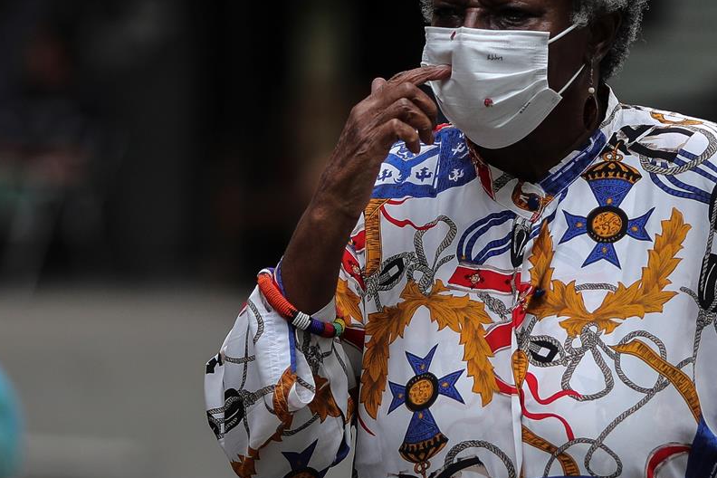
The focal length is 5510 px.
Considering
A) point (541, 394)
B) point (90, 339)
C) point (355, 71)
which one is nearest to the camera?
point (541, 394)

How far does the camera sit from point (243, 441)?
6134mm

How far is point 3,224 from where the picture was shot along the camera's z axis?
43.9 meters

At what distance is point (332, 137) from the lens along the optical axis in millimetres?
42430

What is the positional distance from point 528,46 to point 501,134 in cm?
11

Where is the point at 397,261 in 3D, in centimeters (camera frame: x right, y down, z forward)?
(4, 2, 619)

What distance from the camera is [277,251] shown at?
144 feet

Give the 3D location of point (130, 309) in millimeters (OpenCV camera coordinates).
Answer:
(-1624, 501, 39282)

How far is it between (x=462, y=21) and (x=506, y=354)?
0.41 metres

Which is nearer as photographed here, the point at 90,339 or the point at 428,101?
the point at 428,101

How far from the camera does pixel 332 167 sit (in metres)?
6.00

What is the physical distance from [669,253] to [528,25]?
0.30m

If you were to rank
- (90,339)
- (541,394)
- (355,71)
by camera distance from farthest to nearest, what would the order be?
(355,71), (90,339), (541,394)

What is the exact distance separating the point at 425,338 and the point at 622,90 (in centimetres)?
3468

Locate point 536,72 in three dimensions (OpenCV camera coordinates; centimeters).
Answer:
(20, -18, 606)

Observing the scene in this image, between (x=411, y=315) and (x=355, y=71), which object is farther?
(x=355, y=71)

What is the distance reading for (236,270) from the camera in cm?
4282

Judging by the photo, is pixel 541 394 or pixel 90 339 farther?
pixel 90 339

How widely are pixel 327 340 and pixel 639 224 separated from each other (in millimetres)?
372

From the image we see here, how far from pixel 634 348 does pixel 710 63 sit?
35.8 meters

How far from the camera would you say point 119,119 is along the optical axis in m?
44.7

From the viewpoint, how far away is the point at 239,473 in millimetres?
6231

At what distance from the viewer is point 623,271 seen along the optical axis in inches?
239
